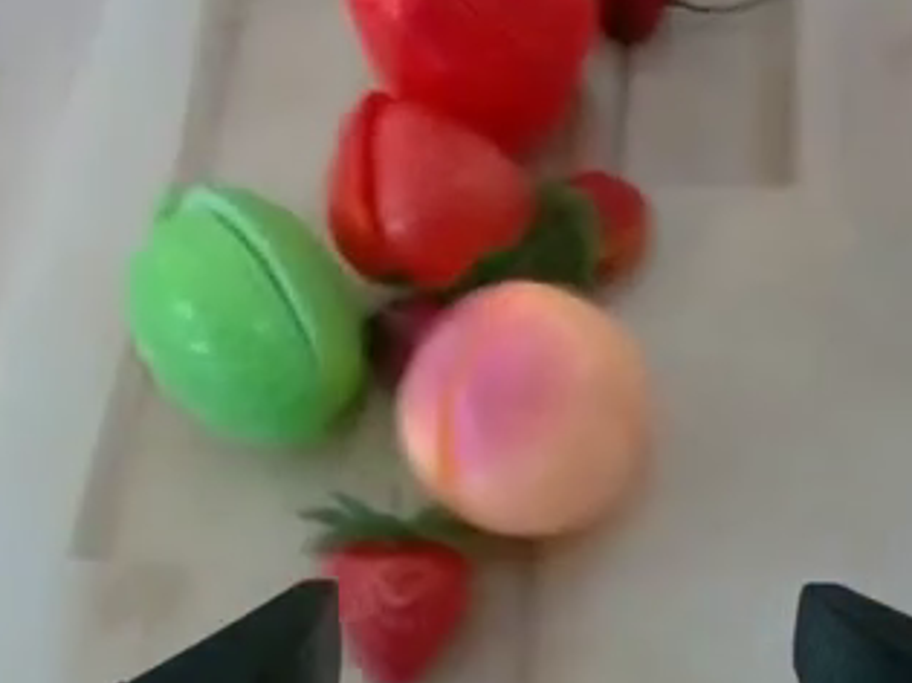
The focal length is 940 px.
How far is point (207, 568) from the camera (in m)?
0.231
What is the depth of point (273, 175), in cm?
26.9
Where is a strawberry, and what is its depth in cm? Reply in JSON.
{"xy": [398, 600], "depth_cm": 20.0}
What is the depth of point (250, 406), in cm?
20.7
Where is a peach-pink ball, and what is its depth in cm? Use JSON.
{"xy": [528, 409], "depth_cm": 18.6}
